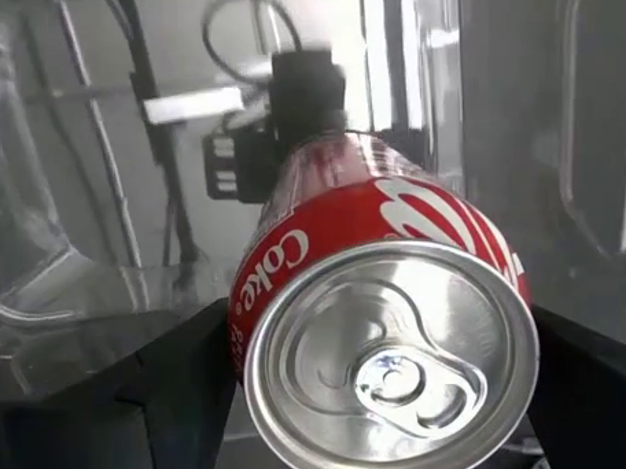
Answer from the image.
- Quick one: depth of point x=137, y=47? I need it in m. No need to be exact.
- 0.18 meters.
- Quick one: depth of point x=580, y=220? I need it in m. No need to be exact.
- 0.21 meters.
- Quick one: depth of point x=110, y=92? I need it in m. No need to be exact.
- 0.19 meters.
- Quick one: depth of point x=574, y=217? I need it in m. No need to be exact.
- 0.21 meters.
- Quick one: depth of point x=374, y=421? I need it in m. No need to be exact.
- 0.08 meters.
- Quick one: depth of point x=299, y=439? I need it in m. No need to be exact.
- 0.08 meters.
